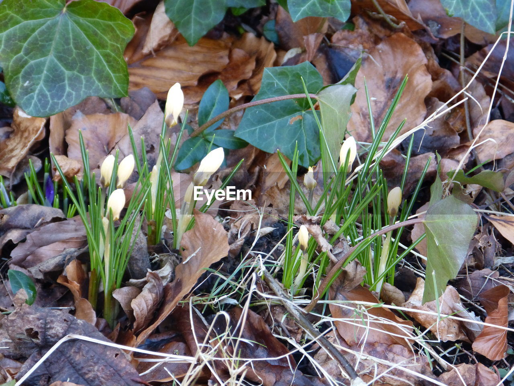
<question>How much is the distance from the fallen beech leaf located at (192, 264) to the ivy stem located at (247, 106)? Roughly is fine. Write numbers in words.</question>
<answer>one hundred ten millimetres</answer>
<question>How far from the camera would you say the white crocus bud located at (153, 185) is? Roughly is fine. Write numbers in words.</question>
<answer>three hundred eighty-three millimetres</answer>
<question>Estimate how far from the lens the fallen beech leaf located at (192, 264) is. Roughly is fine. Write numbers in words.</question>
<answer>three hundred seventy-one millimetres</answer>
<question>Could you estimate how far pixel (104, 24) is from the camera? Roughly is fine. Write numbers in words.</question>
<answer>four hundred thirty-two millimetres</answer>
